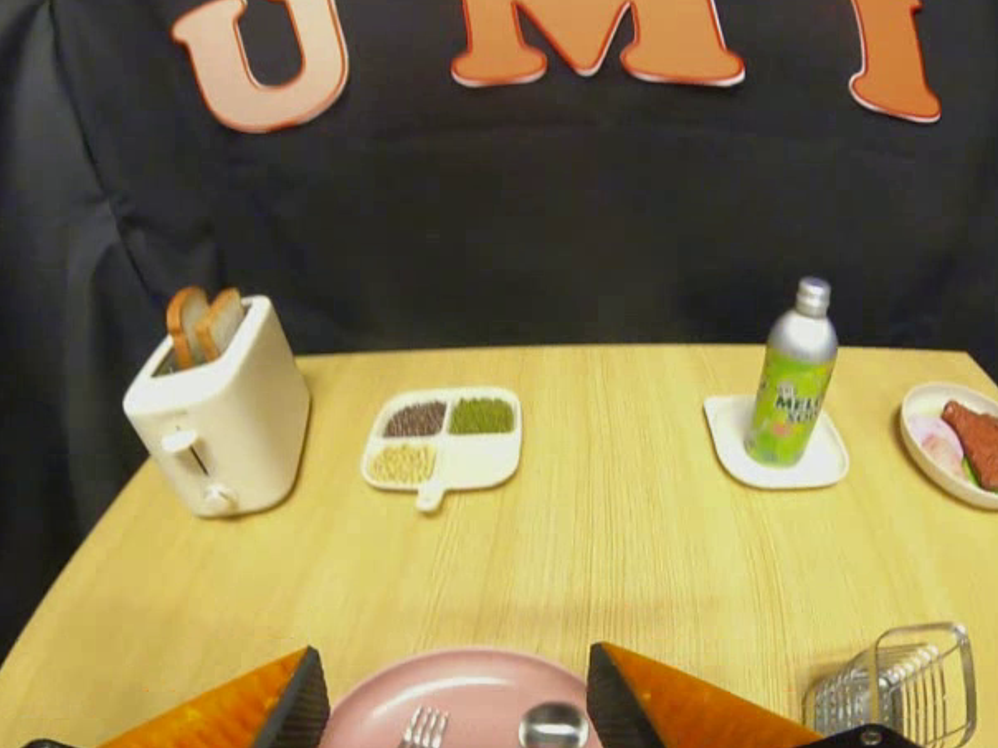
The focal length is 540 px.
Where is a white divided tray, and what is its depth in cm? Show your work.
Location: (441, 441)
Opposite edges: (365, 449), (521, 449)
Size in pixels = 521 - 365 = 156 px
True size ~ 16.3 cm
Distance from the camera = focal length * true size / size in pixels = 540 * 16.3 / 156 = 56.4 cm
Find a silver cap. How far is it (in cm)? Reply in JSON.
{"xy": [815, 294], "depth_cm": 34.3}
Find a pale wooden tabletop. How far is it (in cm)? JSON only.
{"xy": [638, 565], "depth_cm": 39.9}
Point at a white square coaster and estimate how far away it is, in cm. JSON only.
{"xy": [820, 468], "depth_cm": 42.8}
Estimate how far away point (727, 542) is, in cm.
39.4
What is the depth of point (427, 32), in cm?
48.1
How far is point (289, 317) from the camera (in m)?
0.880
